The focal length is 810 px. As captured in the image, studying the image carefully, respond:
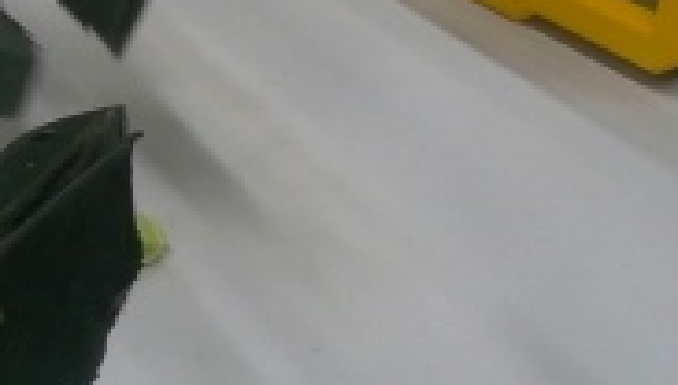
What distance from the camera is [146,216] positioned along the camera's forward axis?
241mm

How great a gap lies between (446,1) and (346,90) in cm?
8.9

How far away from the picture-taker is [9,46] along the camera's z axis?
0.15 meters

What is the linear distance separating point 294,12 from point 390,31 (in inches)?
1.69

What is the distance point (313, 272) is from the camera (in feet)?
0.74

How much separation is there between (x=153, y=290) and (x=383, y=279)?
6.1 centimetres

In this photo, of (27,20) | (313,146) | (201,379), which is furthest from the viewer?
(27,20)

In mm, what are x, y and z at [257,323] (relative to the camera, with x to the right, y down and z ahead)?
(-20, 33, 211)

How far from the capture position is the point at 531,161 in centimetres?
26.8

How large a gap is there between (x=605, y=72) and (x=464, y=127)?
75 mm

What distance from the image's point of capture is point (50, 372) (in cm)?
7.7

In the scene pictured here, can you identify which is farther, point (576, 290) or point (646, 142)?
point (646, 142)

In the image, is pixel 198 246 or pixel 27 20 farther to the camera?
pixel 27 20

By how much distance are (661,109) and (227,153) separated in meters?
0.16

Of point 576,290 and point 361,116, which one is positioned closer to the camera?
point 576,290

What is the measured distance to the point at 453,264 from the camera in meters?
0.23

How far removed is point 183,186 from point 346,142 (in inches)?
2.23

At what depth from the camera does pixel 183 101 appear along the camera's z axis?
11.24 inches

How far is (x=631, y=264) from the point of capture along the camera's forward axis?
23.2cm

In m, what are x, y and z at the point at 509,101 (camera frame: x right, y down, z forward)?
(0.063, -0.034, 0.295)

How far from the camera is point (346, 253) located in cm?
23.1

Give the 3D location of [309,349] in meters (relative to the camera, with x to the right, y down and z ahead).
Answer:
(-0.007, 0.038, 0.205)

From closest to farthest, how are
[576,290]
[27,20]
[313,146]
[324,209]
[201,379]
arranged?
1. [201,379]
2. [576,290]
3. [324,209]
4. [313,146]
5. [27,20]
